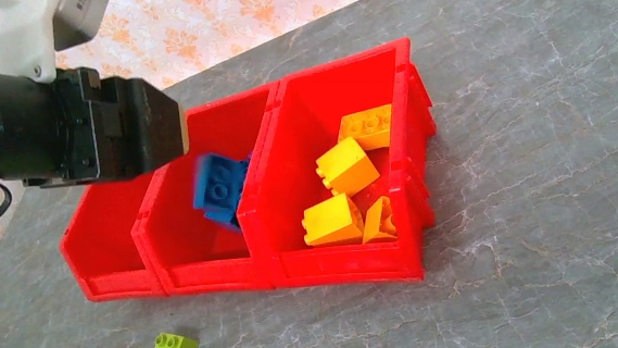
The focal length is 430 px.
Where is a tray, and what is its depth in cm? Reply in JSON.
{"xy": [336, 264], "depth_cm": 30.3}
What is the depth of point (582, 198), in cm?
28.6
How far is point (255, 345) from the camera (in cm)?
35.2
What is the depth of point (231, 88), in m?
0.57
